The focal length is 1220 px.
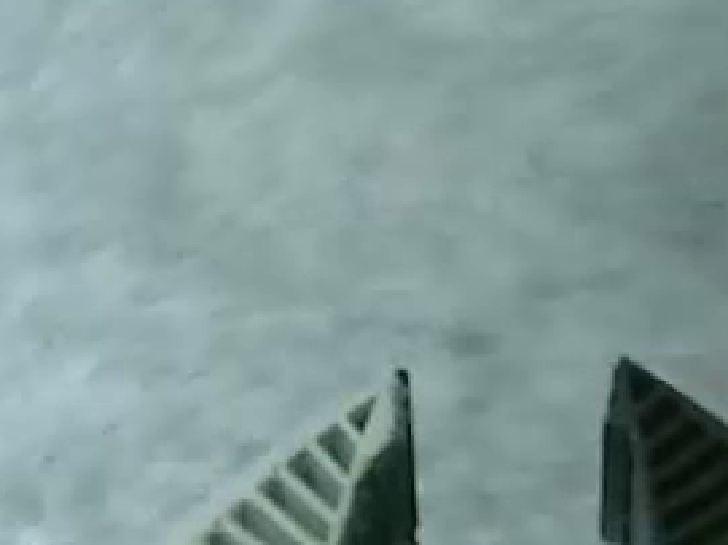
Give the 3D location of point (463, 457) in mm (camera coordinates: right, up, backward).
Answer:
(19, -35, -230)

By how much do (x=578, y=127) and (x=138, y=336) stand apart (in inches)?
3.50

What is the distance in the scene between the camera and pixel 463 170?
219 millimetres

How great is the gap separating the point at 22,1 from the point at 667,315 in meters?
0.12

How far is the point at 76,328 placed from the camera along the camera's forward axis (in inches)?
9.10

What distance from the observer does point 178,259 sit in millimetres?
227

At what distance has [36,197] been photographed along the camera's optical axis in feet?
0.73

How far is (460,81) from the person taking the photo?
0.707ft

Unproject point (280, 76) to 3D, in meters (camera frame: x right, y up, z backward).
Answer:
(-0.014, 0.034, -0.216)

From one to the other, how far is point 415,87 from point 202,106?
0.121 feet

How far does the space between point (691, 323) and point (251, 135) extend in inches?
3.42

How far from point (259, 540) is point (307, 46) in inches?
4.89

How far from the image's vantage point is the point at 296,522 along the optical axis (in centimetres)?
11.0

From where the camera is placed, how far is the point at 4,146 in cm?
22.0

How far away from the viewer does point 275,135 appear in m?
0.22

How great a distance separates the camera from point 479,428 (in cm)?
22.8

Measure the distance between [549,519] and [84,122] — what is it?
0.11 metres

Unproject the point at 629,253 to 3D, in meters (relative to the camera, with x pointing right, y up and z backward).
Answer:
(0.048, 0.003, -0.218)
